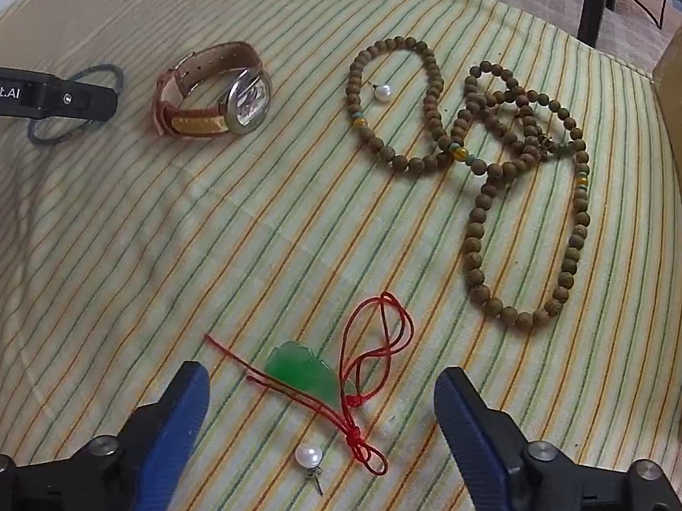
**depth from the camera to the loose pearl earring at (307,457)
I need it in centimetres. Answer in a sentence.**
The distance between the lens and the loose pearl earring at (307,457) is 11 centimetres.

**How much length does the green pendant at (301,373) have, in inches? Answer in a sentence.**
The object referred to as the green pendant at (301,373) is roughly 1 inch long.

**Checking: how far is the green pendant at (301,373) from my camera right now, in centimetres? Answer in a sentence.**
The green pendant at (301,373) lies at roughly 13 centimetres from the camera.

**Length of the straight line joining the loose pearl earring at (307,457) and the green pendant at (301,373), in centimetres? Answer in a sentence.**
The segment joining the loose pearl earring at (307,457) and the green pendant at (301,373) has a length of 3 centimetres.

